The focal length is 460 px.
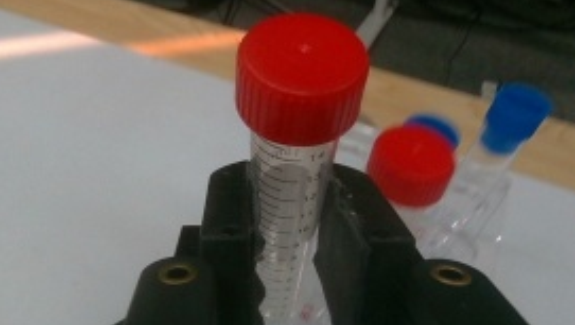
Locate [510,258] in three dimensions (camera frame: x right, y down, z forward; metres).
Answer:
(0.117, 0.051, 0.255)

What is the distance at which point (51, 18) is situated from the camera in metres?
0.425

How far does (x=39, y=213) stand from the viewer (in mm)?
244

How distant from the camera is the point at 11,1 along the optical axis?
44.0 centimetres

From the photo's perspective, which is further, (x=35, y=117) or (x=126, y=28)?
(x=126, y=28)

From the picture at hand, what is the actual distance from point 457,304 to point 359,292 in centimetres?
1.6

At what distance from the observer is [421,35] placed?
5.418ft

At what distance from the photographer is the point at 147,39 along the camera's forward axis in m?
0.411

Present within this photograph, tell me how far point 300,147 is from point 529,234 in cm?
24.7

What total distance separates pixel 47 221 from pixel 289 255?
202 mm

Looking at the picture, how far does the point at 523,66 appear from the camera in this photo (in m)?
1.554

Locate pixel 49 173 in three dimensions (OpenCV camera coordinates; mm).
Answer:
(-143, 6, 265)

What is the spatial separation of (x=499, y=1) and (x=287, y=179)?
205.3cm

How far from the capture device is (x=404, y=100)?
14.83 inches

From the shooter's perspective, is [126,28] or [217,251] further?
[126,28]

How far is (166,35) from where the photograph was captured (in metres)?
0.419

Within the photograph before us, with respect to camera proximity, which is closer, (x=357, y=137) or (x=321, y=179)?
(x=321, y=179)

